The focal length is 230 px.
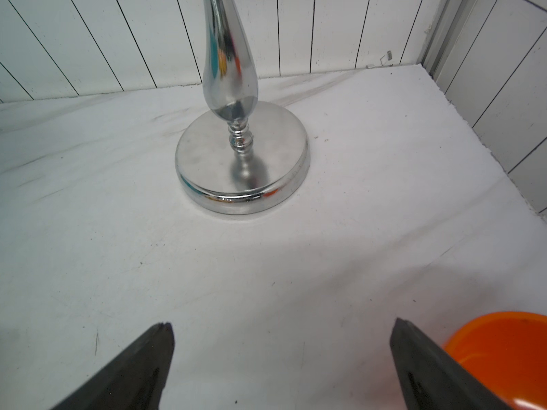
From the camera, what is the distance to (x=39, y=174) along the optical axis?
0.904 ft

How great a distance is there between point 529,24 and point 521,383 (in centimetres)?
31.8

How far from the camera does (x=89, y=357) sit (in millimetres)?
168

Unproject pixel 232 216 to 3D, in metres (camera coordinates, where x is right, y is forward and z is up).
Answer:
(-0.040, 0.224, -0.011)

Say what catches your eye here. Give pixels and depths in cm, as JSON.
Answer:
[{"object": "chrome stand", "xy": [241, 160], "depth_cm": 23.2}]

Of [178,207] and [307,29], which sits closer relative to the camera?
[178,207]

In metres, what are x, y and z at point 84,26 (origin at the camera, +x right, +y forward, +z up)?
(-0.266, 0.331, 0.235)

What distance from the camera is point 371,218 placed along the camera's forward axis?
21.1cm

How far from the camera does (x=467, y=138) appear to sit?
25.9cm

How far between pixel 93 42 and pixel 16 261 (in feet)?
0.994

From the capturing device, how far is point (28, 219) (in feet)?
0.791

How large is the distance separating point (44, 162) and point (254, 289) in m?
0.302

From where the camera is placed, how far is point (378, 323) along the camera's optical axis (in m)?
0.164

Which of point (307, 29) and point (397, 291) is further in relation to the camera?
point (307, 29)

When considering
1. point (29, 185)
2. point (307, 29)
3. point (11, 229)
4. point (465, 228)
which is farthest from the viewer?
point (307, 29)

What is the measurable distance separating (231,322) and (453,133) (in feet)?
1.005

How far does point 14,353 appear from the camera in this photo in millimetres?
174

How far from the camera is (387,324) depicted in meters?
0.163
